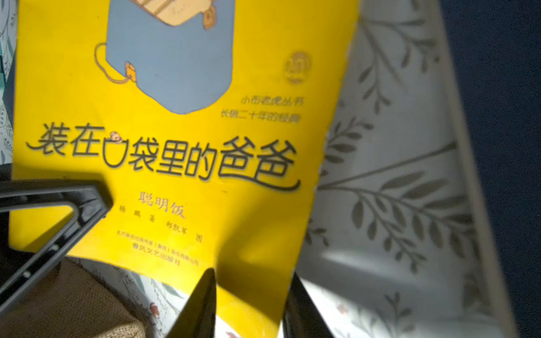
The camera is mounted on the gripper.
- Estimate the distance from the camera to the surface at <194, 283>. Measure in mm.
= 98
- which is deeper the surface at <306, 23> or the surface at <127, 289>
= surface at <127, 289>
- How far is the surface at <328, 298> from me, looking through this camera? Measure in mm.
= 99
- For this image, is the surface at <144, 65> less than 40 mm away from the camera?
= no
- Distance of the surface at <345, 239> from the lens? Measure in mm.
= 91
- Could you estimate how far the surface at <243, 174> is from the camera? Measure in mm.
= 79
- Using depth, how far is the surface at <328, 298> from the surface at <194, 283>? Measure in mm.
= 59
